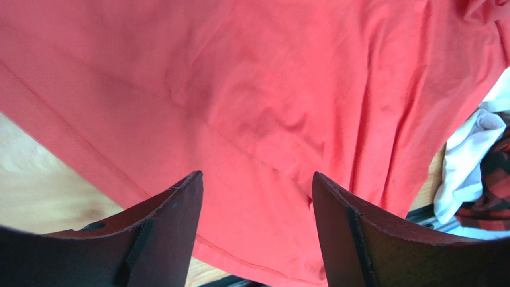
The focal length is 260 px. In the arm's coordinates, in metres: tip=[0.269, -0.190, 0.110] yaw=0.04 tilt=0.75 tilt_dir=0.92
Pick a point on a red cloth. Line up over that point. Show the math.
Red cloth: at (257, 120)
Spot straight below the gripper: (200, 135)
Offset right in the image ≈ 0.058 m
Offset up in the image ≈ 0.008 m
Image right, in the arm's axes = (cos(yaw), sin(yaw)) = (cos(0.04), sin(0.04)) = (0.999, 0.040)
Image up, in the arm's axes = (-sin(yaw), cos(yaw)) = (-0.040, 0.999)
Move = offset right * image right + offset up * image up = 0.058 * (0.999, 0.040) + 0.008 * (-0.040, 0.999) = (0.058, 0.010) m
New position = tip + move = (0.269, -0.190) + (0.058, 0.010) = (0.327, -0.180) m
Distance to move = sqrt(0.058^2 + 0.010^2) = 0.059 m
Lined up before moving (within 0.02 m)? 0.059 >= 0.02, so no
